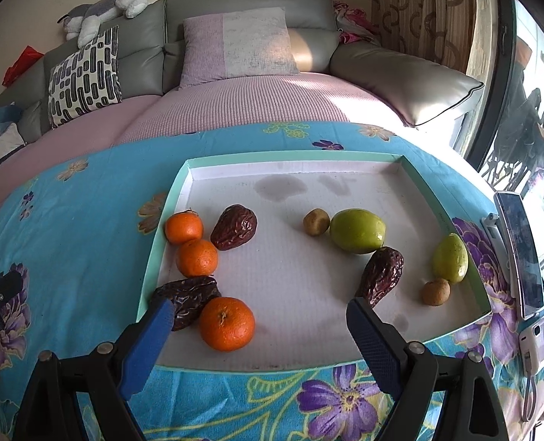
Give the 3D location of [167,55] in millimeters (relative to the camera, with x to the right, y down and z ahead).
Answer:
(-431, -724, 747)

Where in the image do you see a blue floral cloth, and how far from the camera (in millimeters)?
(80, 241), 221 millimeters

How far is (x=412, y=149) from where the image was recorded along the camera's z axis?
1.164 feet

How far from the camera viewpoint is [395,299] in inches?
6.80

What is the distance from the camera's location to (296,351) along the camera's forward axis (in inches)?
5.87

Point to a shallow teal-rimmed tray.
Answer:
(290, 157)

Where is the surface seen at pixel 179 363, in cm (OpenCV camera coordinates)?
(-6.7, 10.5, 14.0)

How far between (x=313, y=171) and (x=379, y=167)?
94 mm

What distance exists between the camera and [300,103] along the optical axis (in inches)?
18.74

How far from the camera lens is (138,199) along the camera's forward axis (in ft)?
0.89

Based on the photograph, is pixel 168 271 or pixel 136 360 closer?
pixel 136 360

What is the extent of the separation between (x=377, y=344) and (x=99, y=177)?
0.43 metres

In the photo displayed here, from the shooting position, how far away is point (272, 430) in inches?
4.22

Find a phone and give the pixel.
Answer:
(521, 252)

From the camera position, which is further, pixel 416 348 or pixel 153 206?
pixel 153 206

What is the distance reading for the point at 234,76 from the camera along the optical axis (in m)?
0.65

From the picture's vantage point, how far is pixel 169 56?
29.35 inches

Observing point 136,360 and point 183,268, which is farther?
point 183,268

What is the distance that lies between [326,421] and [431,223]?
0.748 ft

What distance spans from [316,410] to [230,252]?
0.15m
